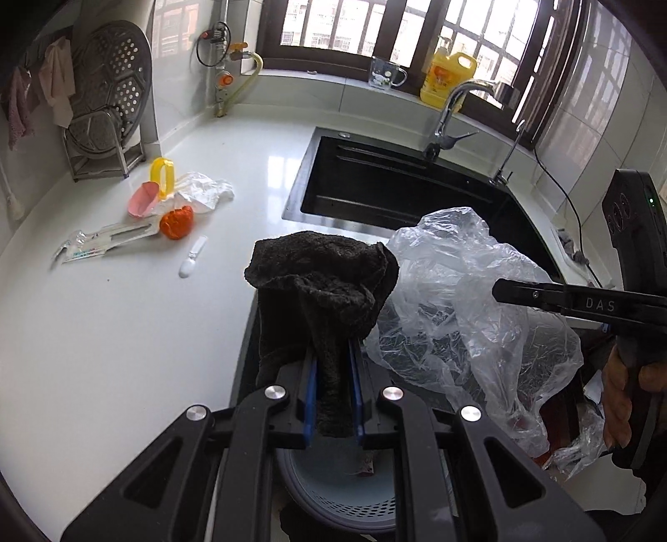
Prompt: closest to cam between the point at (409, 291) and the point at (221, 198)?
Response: The point at (409, 291)

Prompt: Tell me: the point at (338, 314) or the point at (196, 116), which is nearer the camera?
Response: The point at (338, 314)

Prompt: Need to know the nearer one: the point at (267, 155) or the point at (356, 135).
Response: The point at (267, 155)

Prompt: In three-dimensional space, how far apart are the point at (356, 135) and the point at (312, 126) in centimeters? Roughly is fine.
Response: About 13 centimeters

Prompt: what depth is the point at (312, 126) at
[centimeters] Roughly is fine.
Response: About 64 centimeters

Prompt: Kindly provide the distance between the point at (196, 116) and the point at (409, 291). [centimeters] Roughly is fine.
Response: About 71 centimeters

